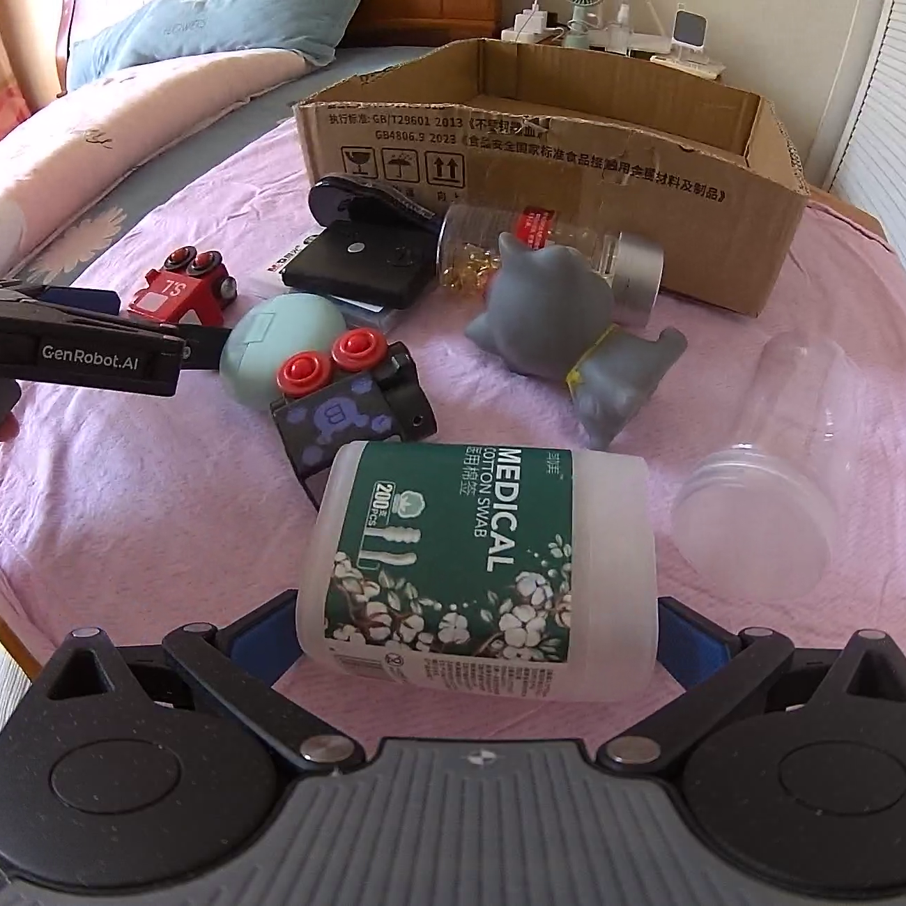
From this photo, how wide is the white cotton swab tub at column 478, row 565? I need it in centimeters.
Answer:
About 8.2 cm across.
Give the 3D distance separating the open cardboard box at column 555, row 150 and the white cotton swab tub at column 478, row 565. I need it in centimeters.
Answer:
~18.0 cm
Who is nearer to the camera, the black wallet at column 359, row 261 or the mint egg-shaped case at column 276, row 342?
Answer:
That would be the mint egg-shaped case.
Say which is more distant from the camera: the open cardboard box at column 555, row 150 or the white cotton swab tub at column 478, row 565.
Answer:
Probably the open cardboard box.
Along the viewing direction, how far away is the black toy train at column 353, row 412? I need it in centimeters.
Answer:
Roughly 15.6 cm from the viewpoint.
